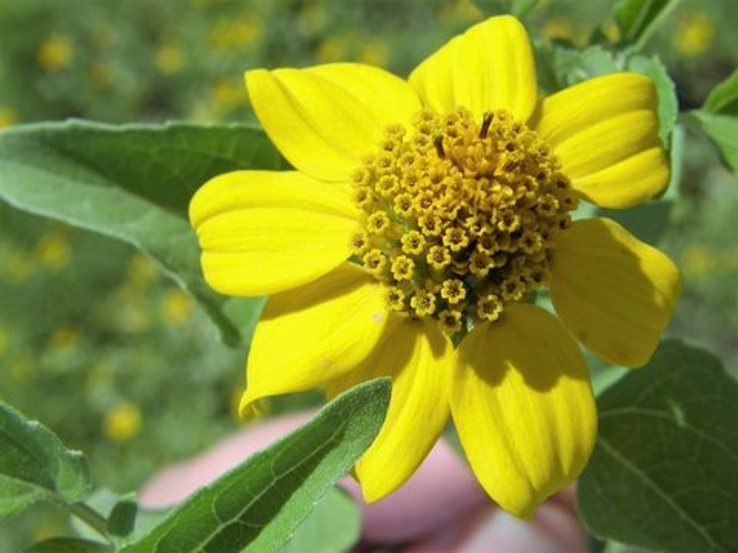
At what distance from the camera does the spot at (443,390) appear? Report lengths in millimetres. 104
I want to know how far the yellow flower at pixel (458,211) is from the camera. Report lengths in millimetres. 104
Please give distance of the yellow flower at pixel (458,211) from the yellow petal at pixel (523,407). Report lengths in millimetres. 15
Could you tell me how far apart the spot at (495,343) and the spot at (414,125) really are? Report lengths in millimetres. 17
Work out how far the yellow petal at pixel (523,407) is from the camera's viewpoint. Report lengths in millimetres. 103
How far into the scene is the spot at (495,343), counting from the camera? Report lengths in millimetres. 105
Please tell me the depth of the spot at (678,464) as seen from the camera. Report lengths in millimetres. 117
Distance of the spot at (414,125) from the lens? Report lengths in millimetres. 108
